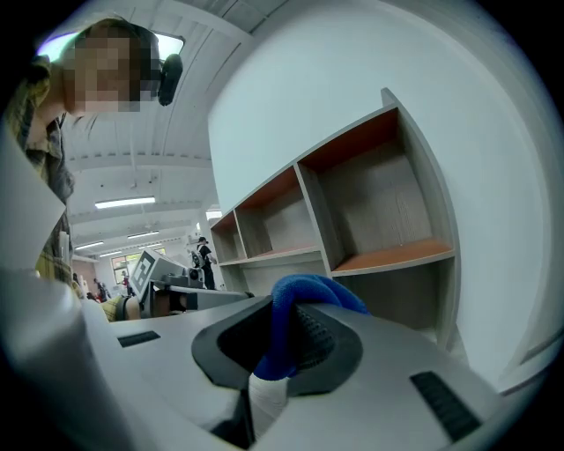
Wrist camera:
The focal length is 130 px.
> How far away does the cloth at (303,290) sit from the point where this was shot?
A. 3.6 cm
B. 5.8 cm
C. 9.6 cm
C
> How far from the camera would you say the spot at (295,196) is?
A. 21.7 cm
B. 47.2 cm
B
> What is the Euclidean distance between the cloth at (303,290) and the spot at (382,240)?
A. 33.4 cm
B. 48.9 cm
A
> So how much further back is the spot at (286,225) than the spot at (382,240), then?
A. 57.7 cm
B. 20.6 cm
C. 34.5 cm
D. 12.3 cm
B
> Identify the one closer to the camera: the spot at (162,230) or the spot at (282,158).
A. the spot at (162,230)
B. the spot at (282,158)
B
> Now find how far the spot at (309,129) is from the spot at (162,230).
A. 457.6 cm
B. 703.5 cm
A
